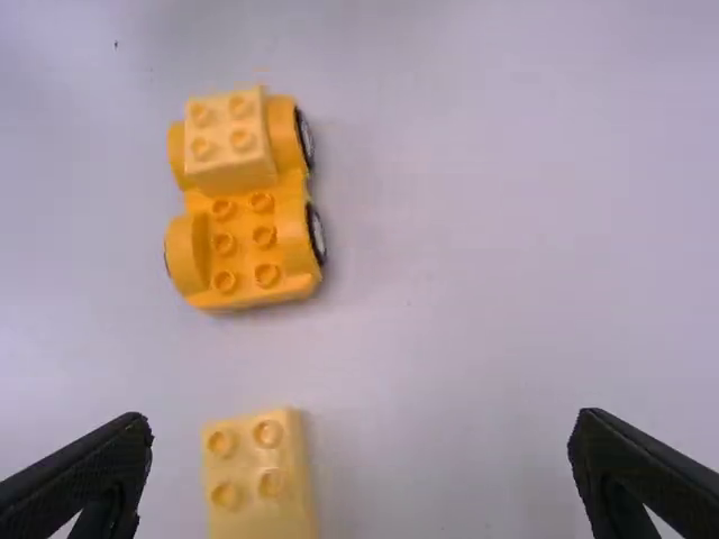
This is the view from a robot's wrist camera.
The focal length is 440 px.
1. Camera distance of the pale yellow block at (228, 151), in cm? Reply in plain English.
Seen from the camera, the pale yellow block at (228, 151) lies at a depth of 17.2 centimeters.
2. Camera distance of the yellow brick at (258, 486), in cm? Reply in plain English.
Seen from the camera, the yellow brick at (258, 486) lies at a depth of 14.7 centimeters.
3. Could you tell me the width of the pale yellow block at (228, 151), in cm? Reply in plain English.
The span of the pale yellow block at (228, 151) from edge to edge is 3.4 centimeters.
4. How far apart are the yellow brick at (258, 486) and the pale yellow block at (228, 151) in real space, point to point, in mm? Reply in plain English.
The estimated distance from the pale yellow block at (228, 151) to the yellow brick at (258, 486) is 124 millimeters.
